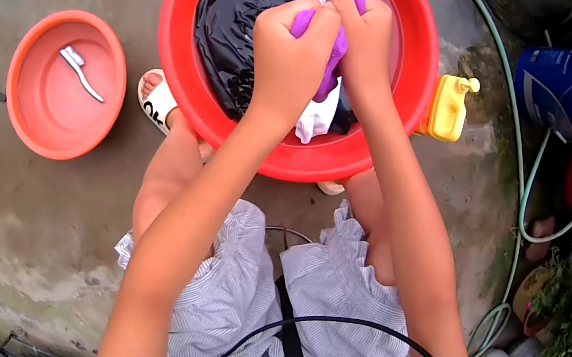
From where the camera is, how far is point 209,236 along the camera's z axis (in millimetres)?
267

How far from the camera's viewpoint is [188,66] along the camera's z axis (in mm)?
592

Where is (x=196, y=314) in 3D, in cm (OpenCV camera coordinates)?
(-10.4, 17.0, 34.3)

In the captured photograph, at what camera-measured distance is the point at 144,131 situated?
0.749 meters

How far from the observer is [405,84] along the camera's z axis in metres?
0.650

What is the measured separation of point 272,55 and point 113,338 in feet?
0.894

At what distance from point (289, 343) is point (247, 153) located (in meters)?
0.360

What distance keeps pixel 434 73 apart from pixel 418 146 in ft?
0.906

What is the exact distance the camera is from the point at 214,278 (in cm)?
35.6

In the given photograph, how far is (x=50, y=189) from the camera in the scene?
74.5 centimetres

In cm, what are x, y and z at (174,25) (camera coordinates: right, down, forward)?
(-21.1, -30.7, 52.6)

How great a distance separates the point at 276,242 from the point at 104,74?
653 mm

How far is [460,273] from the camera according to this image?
37.05 inches

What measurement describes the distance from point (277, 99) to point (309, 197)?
0.623 meters

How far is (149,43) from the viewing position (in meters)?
0.675

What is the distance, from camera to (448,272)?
271mm

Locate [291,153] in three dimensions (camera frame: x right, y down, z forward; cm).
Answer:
(1.5, -6.0, 74.6)

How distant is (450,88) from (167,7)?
0.632m
